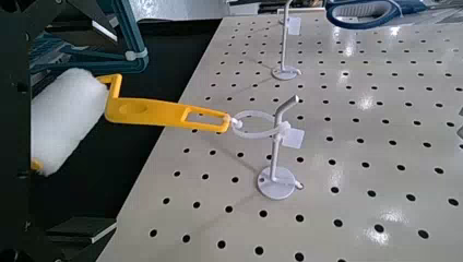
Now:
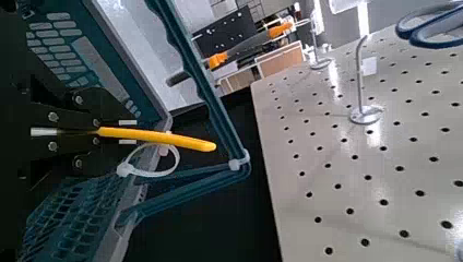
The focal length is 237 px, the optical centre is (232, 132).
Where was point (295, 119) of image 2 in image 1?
[234, 58]
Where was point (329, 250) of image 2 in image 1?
[187, 150]
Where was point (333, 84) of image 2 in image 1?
[283, 41]
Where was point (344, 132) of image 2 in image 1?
[260, 80]
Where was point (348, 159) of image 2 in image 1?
[247, 99]
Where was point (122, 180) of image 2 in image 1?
[53, 45]
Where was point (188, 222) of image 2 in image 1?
hidden
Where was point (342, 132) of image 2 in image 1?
[258, 79]
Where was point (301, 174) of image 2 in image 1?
[207, 98]
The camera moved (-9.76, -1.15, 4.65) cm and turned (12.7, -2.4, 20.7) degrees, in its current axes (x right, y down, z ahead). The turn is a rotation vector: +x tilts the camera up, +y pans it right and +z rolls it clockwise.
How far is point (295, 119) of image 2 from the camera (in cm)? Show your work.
Same point in image 1: (234, 58)
Lens distortion: small
Without the rotation = (234, 58) rotated by (-12.7, 2.4, -20.7) degrees = (227, 114)
Disparity in x = 227 - 295 = -68 px
Pixels from centre = 227 - 232 = -5 px
Depth = (focal length * move right - pixels from centre * move ahead) / disparity = (237 * (-9.76) - (-5) * 4.65) / (-68) = (-2313.12 - (-23.25)) / (-68) = -2289.87 / (-68) = 33.7 cm
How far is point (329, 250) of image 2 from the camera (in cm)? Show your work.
Same point in image 1: (187, 150)
Lens distortion: small
Without the rotation = (187, 150) rotated by (-12.7, 2.4, -20.7) degrees = (214, 217)
Disparity in x = 214 - 329 = -115 px
Pixels from centre = 214 - 232 = -18 px
Depth = (focal length * move right - pixels from centre * move ahead) / disparity = (237 * (-9.76) - (-18) * 4.65) / (-115) = (-2313.12 - (-83.7)) / (-115) = -2229.42 / (-115) = 19.4 cm
